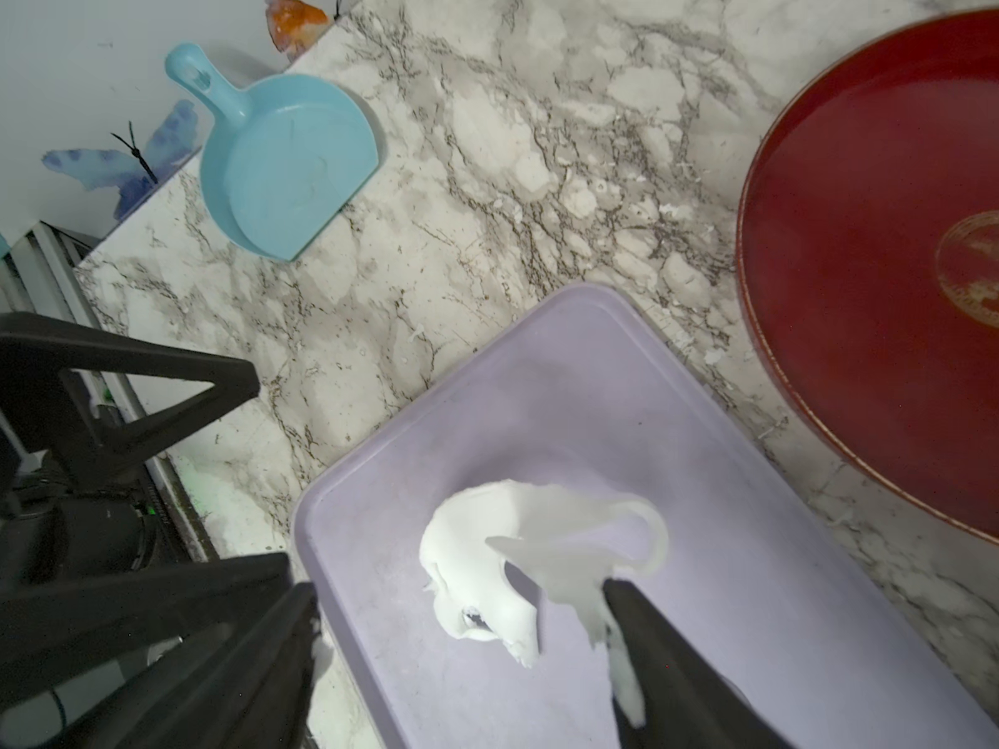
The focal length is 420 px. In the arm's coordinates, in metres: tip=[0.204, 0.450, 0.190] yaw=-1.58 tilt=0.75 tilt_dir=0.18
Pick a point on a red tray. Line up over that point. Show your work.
Red tray: at (891, 252)
Where the gripper would land: (503, 537)
Offset right in the image ≈ 0.245 m
Offset up in the image ≈ 0.160 m
Image right, in the arm's axes = (cos(yaw), sin(yaw)) = (cos(-1.58), sin(-1.58)) = (-0.009, -1.000)
Image up, in the arm's axes = (-sin(yaw), cos(yaw)) = (1.000, -0.009)
Move = offset right × image right + offset up × image up = 0.245 × (-0.009, -1.000) + 0.160 × (1.000, -0.009) = (0.158, -0.246) m
Goal = tip + move = (0.204, 0.450) + (0.158, -0.246) = (0.362, 0.204) m
Length of the move = √(0.158² + (-0.246)²) = 0.292 m
Lined up to begin with (within 0.02 m)? 0.292 ≥ 0.02, so no
